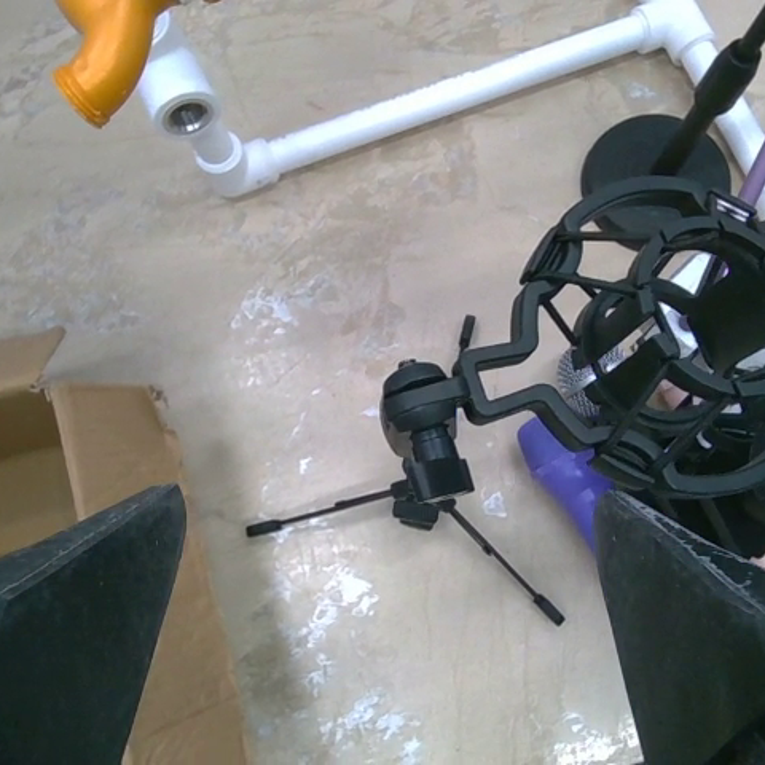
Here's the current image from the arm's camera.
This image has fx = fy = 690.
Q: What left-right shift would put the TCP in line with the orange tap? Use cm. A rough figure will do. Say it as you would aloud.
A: Left nine centimetres
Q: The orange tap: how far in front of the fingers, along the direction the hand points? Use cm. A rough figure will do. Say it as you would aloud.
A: Thirteen centimetres
